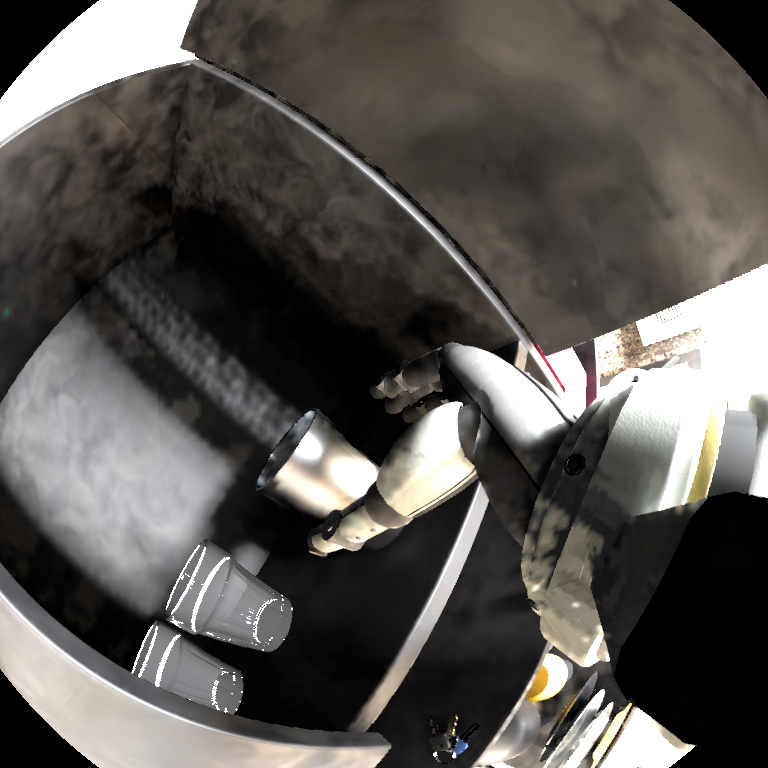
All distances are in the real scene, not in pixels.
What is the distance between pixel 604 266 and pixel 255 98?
291 millimetres

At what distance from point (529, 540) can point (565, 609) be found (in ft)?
0.06

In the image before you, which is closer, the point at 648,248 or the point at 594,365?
the point at 648,248

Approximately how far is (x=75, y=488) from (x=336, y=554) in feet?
1.06

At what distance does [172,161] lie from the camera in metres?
0.21

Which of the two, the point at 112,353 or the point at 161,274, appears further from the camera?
the point at 161,274

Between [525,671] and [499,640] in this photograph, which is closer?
[525,671]

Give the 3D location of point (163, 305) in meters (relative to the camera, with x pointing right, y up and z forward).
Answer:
(-0.291, 0.104, 0.293)

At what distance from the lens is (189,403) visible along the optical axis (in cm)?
29.3

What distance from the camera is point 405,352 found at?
0.30m

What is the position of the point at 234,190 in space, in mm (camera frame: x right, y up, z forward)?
(-155, 201, 224)

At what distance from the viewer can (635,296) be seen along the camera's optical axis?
133 mm

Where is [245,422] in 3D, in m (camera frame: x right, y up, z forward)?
(-0.172, -0.048, 0.328)

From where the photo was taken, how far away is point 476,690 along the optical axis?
0.17 m

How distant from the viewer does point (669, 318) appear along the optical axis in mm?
736

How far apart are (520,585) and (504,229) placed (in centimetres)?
34.6

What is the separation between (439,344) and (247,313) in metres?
0.26

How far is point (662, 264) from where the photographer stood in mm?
107

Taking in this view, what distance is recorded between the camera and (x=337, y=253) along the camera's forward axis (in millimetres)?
242

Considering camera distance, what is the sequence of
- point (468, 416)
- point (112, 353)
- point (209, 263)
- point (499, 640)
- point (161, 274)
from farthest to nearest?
point (209, 263) → point (161, 274) → point (112, 353) → point (499, 640) → point (468, 416)

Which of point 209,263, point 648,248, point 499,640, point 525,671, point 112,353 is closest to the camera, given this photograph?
point 648,248

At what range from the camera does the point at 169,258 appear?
0.999 feet

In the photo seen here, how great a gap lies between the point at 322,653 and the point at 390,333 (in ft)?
0.94
